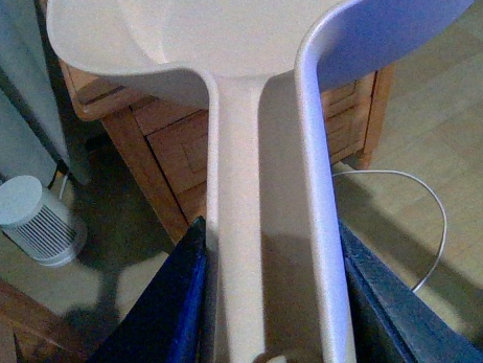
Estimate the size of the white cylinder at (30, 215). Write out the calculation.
Physical size: about 20.6 cm
Endpoints: (0, 187), (74, 256)
Size in the image = sqrt((74 - 0)^2 + (256 - 187)^2) = 101 px
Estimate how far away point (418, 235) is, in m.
0.797
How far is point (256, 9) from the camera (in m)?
0.216
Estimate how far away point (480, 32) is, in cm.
112.2
